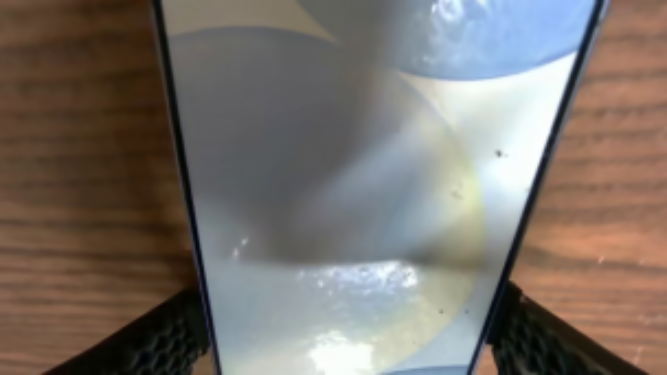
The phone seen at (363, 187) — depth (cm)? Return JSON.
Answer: {"value_cm": 7.4}
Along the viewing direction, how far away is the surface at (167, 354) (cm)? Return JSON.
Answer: {"value_cm": 7.7}
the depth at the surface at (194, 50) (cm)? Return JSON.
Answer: {"value_cm": 6.1}
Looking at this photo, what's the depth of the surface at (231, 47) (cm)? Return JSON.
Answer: {"value_cm": 6.1}
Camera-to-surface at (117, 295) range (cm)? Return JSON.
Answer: {"value_cm": 9.4}
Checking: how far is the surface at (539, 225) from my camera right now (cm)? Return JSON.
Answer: {"value_cm": 8.9}
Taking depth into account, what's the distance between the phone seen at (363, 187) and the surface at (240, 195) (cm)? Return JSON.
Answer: {"value_cm": 2.7}
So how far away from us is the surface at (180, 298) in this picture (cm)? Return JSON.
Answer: {"value_cm": 8.2}
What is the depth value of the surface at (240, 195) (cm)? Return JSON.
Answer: {"value_cm": 7.4}
